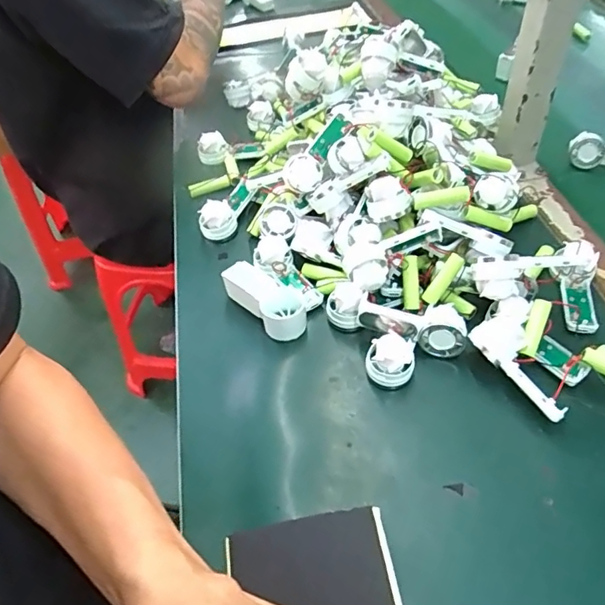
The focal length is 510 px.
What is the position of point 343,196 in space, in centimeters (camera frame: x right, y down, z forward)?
(4.1, -10.7, 50.6)

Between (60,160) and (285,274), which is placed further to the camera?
(60,160)

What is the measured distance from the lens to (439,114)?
51.4 centimetres

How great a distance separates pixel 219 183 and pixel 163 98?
0.151m

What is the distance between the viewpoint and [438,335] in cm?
43.9

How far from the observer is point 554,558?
1.111 feet

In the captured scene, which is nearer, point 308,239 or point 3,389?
point 3,389

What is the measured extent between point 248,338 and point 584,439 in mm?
293

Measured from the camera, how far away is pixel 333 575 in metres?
0.345

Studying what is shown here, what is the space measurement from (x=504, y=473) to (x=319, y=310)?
217mm

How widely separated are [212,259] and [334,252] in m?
0.140

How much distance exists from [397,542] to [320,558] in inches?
2.10

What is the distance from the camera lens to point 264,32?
1.013m

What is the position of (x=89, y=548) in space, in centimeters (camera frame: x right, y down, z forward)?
(-11.6, 13.4, 28.9)

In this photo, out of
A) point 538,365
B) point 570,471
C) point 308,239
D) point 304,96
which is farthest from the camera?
point 304,96

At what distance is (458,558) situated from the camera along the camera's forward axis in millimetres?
343

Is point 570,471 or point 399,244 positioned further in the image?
point 399,244

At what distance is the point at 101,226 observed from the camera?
36.48 inches

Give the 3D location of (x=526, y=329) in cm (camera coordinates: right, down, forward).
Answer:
(18.9, 2.2, 42.4)

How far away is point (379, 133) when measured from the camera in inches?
19.73

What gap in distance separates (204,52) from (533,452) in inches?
25.57

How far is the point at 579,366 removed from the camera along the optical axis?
409 millimetres

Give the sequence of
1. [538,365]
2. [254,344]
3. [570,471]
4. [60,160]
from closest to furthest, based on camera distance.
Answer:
[570,471] < [538,365] < [254,344] < [60,160]
